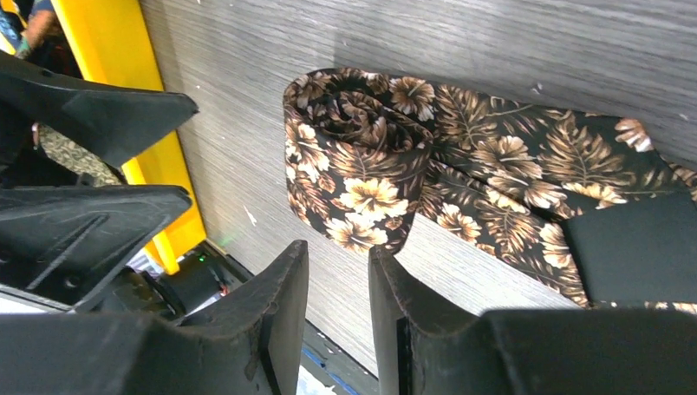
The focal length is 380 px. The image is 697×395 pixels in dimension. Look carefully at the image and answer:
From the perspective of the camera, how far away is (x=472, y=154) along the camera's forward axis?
16.4 cm

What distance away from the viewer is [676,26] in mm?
111

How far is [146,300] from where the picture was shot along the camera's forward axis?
40.8cm

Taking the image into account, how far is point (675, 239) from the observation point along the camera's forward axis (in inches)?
5.35

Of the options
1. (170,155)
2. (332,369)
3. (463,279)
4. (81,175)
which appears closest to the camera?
(463,279)

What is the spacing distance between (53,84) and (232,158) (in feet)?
0.460

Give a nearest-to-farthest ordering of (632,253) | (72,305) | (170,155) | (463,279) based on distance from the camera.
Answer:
(632,253) < (72,305) < (463,279) < (170,155)

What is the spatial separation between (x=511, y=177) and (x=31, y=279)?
0.715 feet

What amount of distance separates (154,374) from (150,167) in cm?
37.1

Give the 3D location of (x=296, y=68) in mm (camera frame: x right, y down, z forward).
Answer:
(-30, -76, 222)

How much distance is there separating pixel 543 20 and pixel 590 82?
2.7 cm

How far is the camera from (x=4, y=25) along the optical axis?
1.181ft

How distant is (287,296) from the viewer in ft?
0.298

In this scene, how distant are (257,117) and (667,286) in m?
0.247

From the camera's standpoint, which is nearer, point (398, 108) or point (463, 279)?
point (398, 108)

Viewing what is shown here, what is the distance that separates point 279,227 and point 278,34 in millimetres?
169

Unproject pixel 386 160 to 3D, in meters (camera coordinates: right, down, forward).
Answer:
(0.015, -0.015, 0.150)

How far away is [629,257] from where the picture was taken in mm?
150

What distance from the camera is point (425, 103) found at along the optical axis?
6.66 inches

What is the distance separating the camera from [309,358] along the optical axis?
43.7 centimetres

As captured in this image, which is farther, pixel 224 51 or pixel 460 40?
pixel 224 51

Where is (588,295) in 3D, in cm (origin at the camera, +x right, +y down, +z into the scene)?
(10.9, 4.5, 17.0)
